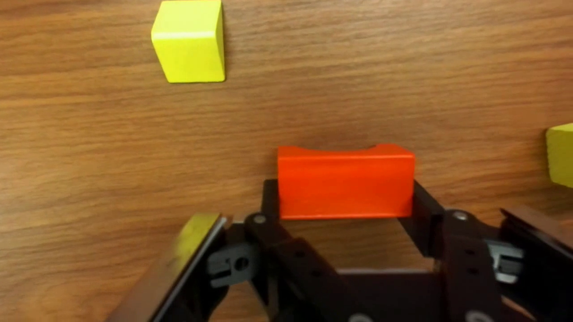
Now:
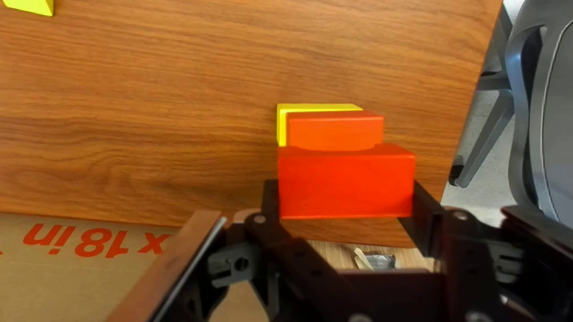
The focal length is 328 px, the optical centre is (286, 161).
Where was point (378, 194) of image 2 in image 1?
moved
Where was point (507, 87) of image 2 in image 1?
out of view
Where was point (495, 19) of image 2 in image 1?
out of view
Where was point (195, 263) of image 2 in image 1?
on the gripper
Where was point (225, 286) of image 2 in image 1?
on the gripper
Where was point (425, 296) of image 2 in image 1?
on the gripper
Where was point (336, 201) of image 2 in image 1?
moved
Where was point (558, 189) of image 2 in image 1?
out of view
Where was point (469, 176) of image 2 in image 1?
out of view
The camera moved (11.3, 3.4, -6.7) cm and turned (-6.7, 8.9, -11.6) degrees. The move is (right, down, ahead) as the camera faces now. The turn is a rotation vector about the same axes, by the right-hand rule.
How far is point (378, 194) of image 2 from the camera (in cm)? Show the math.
In image 1: it moved, so can't triangulate
Depth by eye: about 15.0 cm
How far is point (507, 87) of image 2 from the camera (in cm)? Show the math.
In image 1: out of view, so can't triangulate
Depth by eye: about 90.4 cm
